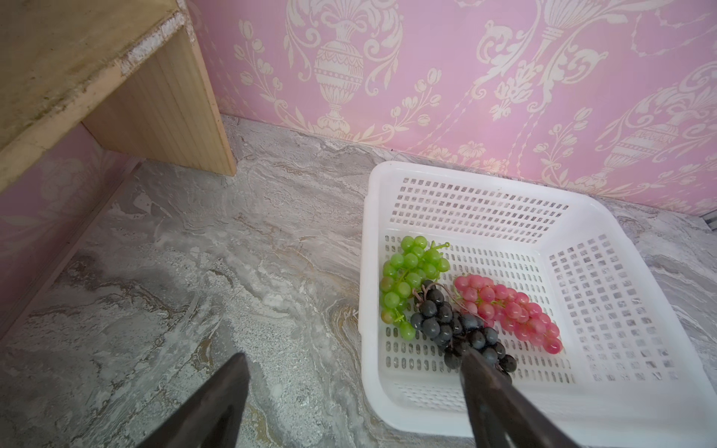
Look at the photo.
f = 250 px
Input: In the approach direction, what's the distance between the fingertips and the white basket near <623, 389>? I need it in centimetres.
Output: 11.5
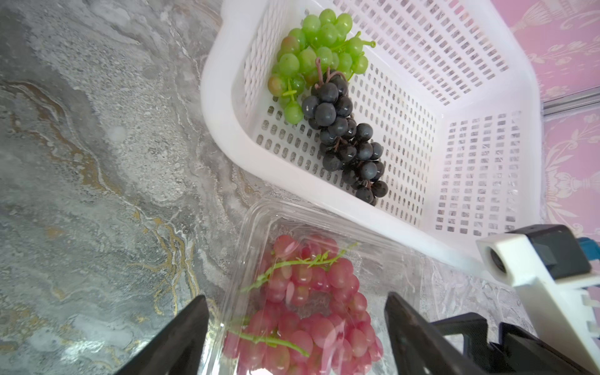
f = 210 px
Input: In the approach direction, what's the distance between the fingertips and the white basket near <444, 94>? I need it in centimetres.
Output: 28.9
